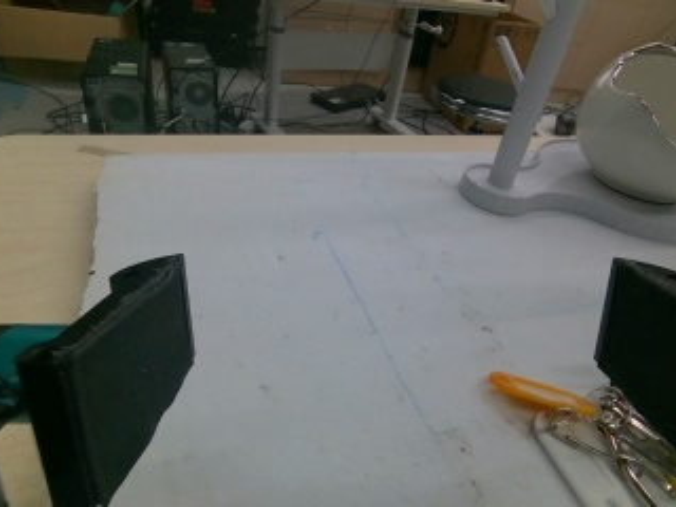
Input: At what distance from the camera does the surface at (129, 98) appear? A rough figure will do. Tell me briefly.
Output: The surface at (129, 98) is at a depth of 1.3 metres.
Input: Camera distance of the surface at (658, 39)? A rough figure will do. Answer in a sentence.
Output: The camera is separated from the surface at (658, 39) by 2.8 metres.
Input: Distance to the surface at (275, 72) exceeds distance to the surface at (58, 303) by how much? A rough figure will do. Answer in a sentence.
Output: Depth-wise, the surface at (275, 72) exceeds the surface at (58, 303) by 1.5 metres.
Input: The surface at (125, 89) is how far from the surface at (5, 87)? A rough figure will do. Answer in a sentence.
Output: The surface at (5, 87) and the surface at (125, 89) sit about 1.1 metres from each other.
Input: between the surface at (5, 87) and the surface at (189, 60) which is further from camera
Answer in a sentence.
Output: Of the surface at (5, 87) and the surface at (189, 60), the one with the larger depth is the surface at (5, 87).
Input: Depth of the surface at (125, 89) from the viewer? A rough figure will do. Answer in a sentence.
Output: By my estimate, the surface at (125, 89) is 1.3 metres from the camera.
Input: Distance, the surface at (58, 303) to the surface at (129, 98)? A rough figure will do. Answer in a sentence.
Output: The Euclidean distance from the surface at (58, 303) to the surface at (129, 98) measures 1.2 metres.
